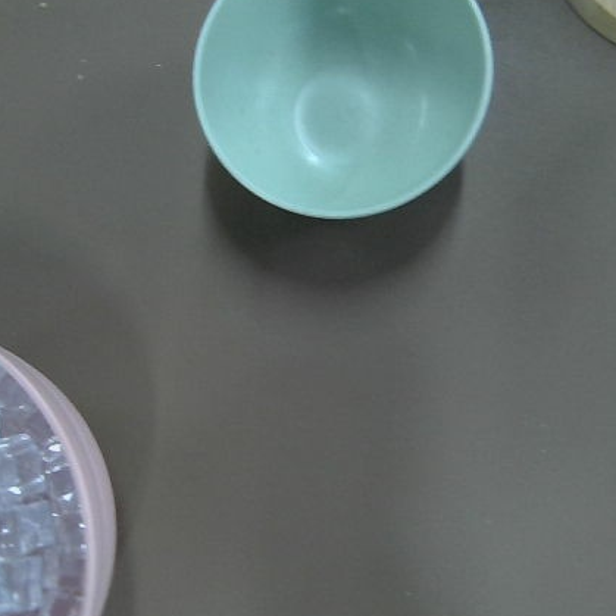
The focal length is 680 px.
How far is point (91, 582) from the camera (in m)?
0.261
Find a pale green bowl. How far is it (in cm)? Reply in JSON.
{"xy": [346, 66], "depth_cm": 35.9}
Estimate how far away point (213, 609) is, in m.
0.348
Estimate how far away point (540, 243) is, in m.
0.345
